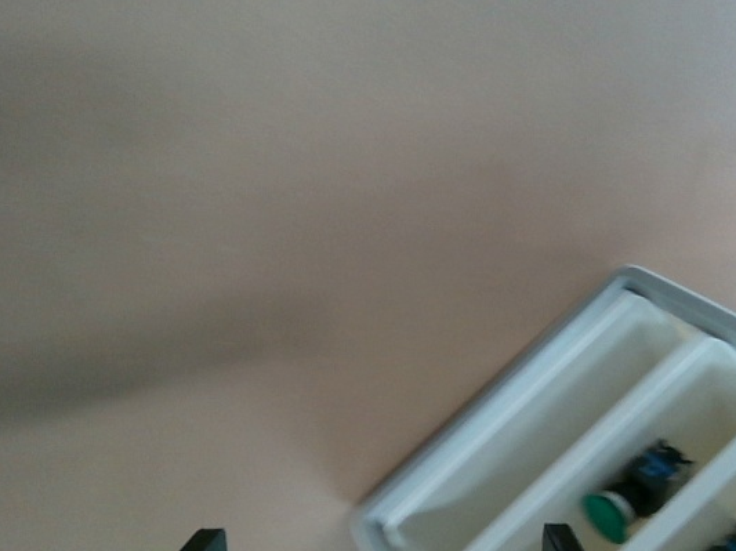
Is the statement 'the green-capped button located at (611, 513) is to the left of the gripper, as the camera sees it' false or true?

false

Suppose someone pokes the green-capped button located at (611, 513) so it slides left in the picture; does it go toward the centre or away from the centre of the frame?

toward the centre

